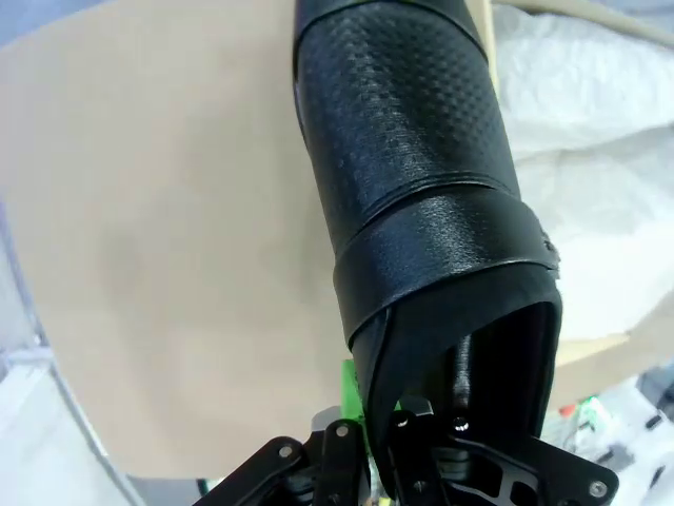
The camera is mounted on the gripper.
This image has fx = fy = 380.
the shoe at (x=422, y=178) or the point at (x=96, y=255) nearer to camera The shoe at (x=422, y=178)
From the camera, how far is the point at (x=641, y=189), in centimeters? About 31.4 centimeters
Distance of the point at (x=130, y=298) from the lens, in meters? About 0.365 meters
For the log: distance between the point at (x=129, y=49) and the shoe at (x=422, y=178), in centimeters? About 32.7 centimeters
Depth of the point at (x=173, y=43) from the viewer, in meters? About 0.283 meters
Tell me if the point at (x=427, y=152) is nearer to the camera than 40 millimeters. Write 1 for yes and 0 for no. 0
